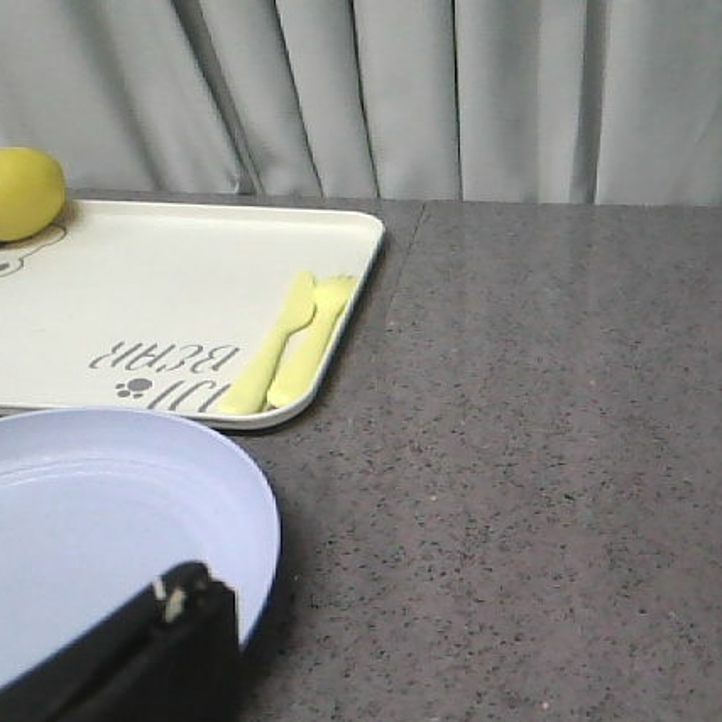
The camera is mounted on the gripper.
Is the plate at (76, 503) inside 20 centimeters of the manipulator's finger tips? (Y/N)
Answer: N
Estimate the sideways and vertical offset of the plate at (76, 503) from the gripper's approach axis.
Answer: left: 20.3 centimeters, down: 12.4 centimeters
